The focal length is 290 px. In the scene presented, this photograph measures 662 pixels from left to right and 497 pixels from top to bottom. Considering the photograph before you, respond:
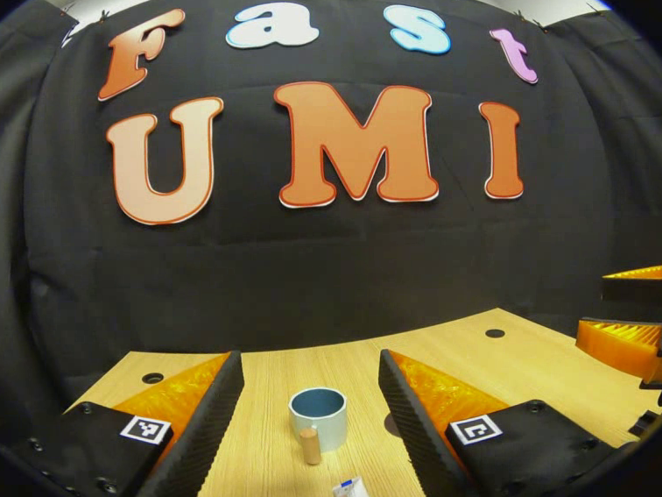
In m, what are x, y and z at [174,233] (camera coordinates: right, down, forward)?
(-0.384, -0.041, 0.613)

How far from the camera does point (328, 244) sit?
2.275 feet

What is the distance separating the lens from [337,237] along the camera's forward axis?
695mm

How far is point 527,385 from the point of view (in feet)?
1.29

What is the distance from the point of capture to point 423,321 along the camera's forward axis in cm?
78.0

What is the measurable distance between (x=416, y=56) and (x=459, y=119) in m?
0.26

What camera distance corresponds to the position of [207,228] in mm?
630

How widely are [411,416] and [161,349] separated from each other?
790 mm

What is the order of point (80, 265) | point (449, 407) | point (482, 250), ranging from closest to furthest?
point (449, 407), point (80, 265), point (482, 250)

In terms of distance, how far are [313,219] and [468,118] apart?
23.06 inches

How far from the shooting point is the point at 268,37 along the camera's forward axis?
0.54 m

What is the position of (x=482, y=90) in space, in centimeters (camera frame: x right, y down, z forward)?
(49.0, -55.5, 65.2)

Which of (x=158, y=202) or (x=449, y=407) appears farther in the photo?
(x=158, y=202)

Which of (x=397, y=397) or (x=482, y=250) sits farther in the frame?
(x=482, y=250)

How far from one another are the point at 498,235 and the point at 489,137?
1.160 ft

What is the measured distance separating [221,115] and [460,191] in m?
0.68

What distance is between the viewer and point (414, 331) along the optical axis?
758 millimetres

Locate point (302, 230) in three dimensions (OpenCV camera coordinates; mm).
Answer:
(-69, -51, 675)

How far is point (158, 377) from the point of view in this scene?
50.7 cm

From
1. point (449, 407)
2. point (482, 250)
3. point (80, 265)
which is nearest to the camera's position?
point (449, 407)

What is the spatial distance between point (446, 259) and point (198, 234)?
0.67 m

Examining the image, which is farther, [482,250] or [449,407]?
[482,250]

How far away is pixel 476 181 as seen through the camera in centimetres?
73.2
